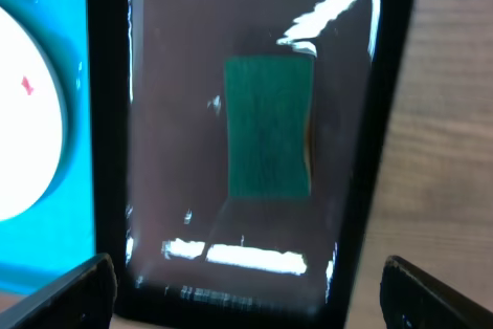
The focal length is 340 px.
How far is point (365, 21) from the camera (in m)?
0.22
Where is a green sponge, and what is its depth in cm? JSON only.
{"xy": [268, 80], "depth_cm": 20.9}
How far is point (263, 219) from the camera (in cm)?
26.4
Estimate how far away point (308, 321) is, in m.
0.28
